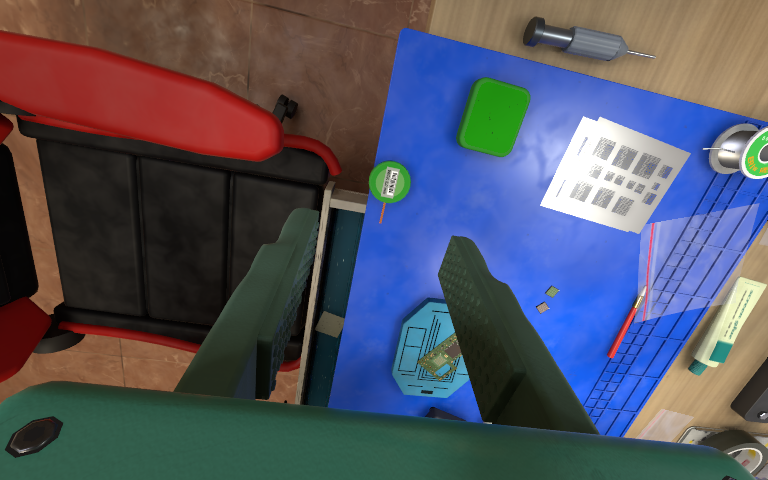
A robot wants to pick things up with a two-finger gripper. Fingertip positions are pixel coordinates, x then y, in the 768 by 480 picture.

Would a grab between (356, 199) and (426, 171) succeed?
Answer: Yes

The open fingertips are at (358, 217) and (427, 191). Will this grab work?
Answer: No

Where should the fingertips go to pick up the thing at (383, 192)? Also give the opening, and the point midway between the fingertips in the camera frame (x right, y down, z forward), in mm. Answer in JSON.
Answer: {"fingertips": [[358, 193], [420, 168]], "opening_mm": 58, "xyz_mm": [5, -52, 280]}

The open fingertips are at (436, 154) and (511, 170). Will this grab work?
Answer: No

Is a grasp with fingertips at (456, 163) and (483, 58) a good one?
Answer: Yes

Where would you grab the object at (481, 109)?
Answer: [[449, 108], [527, 128]]

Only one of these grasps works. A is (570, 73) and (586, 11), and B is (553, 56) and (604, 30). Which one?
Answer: A

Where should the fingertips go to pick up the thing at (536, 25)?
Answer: [[581, 73], [600, 16]]

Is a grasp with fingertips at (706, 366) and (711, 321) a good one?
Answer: No

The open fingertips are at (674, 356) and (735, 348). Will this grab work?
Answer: Yes

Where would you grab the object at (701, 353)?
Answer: [[694, 321], [732, 352]]

